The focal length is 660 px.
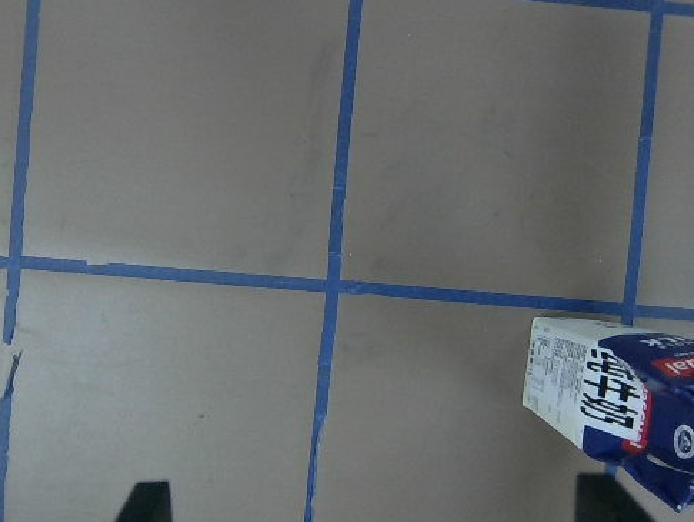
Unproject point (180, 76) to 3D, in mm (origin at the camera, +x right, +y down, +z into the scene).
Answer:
(-127, -141, 501)

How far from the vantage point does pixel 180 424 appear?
0.52 metres

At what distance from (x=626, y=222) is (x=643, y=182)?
0.112 ft

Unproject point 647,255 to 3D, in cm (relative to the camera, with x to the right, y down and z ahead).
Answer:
(23.9, -0.5, 53.9)

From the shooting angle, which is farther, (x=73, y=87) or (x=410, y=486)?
(x=410, y=486)

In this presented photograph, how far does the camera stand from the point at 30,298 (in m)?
0.50

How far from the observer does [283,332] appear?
51.9 cm

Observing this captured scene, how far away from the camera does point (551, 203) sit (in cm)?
53.0

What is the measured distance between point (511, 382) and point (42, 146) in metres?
0.41

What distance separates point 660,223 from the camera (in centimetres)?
53.8

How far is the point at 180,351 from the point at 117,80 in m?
0.21

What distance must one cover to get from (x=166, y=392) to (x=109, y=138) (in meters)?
0.20

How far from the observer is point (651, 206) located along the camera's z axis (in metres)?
0.54

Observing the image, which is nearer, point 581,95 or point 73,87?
point 73,87

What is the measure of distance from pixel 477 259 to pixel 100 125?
30.9 cm

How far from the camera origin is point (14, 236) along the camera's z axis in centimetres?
49.8

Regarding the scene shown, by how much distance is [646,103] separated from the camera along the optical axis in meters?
0.53

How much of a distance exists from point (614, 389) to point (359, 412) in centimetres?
19.6

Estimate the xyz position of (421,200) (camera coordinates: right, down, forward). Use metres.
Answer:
(0.058, -0.047, 0.521)

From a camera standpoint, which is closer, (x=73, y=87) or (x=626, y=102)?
(x=73, y=87)

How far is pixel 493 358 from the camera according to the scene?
53.4 cm
